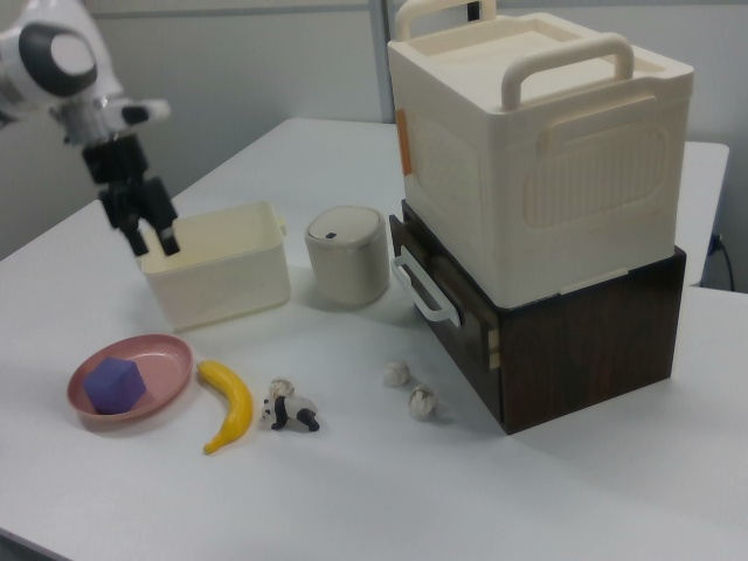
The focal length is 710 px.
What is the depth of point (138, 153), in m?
0.930
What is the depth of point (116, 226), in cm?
100.7
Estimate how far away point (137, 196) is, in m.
0.927
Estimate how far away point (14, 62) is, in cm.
77.4
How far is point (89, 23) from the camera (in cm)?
88.5
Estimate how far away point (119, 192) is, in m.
0.954
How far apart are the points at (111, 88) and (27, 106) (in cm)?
11.3
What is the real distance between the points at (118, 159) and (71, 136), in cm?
6.3
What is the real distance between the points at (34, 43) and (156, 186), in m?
0.212
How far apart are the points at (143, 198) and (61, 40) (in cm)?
21.6
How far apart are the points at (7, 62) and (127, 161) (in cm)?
18.4
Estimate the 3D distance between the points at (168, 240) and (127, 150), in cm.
12.6
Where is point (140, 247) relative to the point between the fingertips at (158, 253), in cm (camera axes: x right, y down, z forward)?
-3.4, -0.9, 2.9
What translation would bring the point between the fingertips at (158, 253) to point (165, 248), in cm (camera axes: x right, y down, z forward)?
2.3, -0.4, -4.5
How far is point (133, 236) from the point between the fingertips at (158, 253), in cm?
5.3
